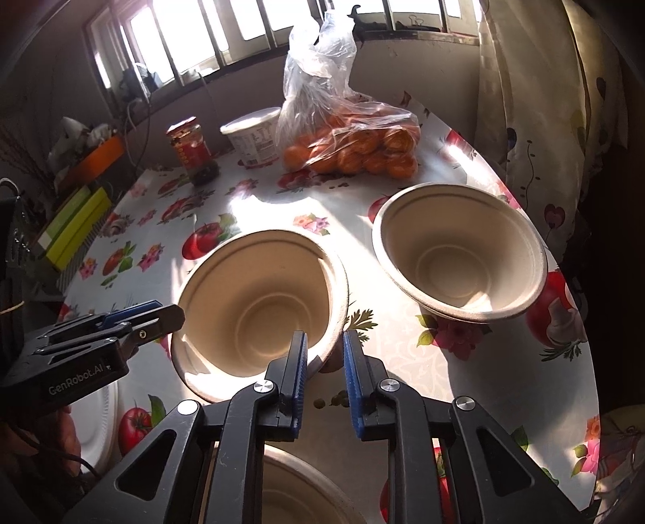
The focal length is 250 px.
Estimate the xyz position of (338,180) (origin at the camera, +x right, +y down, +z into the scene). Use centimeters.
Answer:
(2.2, -12.7, 32.1)

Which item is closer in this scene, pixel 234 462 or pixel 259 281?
pixel 234 462

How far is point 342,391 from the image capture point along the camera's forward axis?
6.03 inches

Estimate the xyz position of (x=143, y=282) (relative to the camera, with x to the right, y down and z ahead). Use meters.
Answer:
(-0.250, 0.012, 0.281)

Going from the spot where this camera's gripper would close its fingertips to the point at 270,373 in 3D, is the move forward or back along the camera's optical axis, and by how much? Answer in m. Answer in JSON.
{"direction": "back", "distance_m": 0.040}

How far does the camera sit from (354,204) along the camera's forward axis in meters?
0.278

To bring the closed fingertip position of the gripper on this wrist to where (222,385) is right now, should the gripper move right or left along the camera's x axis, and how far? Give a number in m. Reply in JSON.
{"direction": "left", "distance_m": 0.063}

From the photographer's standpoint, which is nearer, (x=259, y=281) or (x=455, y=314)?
(x=455, y=314)

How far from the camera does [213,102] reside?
49.7 cm

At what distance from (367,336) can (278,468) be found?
11.0 cm

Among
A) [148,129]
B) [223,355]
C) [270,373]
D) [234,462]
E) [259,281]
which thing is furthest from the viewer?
[148,129]

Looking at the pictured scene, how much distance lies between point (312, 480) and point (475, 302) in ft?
0.539

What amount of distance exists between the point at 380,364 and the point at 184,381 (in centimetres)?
11.5

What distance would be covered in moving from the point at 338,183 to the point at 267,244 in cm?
16.9

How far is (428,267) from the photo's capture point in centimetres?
19.5

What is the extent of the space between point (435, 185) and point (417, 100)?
1.492 ft

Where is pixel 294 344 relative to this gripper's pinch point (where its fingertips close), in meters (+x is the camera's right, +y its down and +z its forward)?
(-0.014, -0.005, -0.021)

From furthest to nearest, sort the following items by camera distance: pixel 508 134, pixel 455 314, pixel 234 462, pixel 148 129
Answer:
pixel 148 129 → pixel 508 134 → pixel 455 314 → pixel 234 462

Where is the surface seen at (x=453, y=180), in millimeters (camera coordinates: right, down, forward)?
(166, -118, 266)

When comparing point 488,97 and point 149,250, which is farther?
point 488,97

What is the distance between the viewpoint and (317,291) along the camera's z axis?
7.21 inches

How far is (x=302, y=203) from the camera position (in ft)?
0.987

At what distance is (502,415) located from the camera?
0.111m

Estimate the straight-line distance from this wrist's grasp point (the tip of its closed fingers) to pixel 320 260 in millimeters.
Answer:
60

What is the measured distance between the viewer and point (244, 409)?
2.57 inches

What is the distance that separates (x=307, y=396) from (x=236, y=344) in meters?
0.070

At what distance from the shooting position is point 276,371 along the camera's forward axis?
0.090 metres
